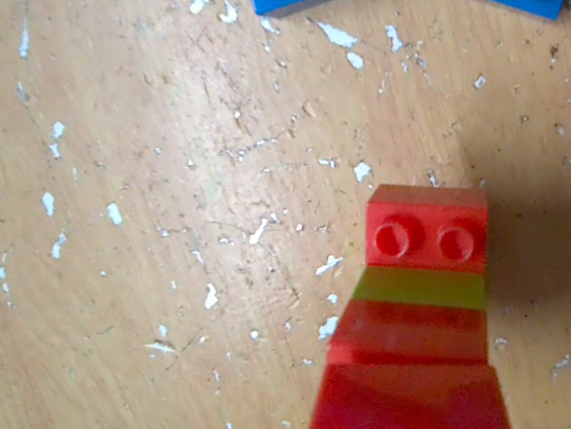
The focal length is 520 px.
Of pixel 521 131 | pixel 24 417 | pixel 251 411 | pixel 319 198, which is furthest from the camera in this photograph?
pixel 24 417

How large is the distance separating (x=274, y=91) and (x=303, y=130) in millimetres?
17

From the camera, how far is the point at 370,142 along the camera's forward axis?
185 mm

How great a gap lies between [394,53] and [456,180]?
47 millimetres

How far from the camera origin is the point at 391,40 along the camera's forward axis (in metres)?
0.173

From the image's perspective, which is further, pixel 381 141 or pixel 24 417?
pixel 24 417

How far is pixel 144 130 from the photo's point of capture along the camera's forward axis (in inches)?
8.45

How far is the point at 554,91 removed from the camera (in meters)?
0.159

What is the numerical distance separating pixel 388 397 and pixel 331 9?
0.132m

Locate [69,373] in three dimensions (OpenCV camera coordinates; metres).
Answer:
(-0.091, 0.064, 0.261)

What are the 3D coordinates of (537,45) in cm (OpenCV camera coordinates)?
(8.3, -5.2, 15.7)

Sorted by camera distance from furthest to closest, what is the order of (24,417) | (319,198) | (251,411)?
(24,417)
(251,411)
(319,198)

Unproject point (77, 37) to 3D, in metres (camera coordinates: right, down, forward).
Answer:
(-0.075, -0.063, 0.214)

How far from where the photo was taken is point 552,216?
170 mm

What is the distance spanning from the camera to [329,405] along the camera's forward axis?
0.083m

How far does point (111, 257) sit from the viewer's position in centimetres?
23.6

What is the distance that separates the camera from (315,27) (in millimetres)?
181

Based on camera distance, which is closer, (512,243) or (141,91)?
(512,243)

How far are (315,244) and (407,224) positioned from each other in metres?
0.079

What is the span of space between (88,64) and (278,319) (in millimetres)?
117

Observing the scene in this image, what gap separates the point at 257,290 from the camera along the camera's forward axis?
21.7 cm

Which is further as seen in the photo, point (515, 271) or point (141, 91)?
point (141, 91)
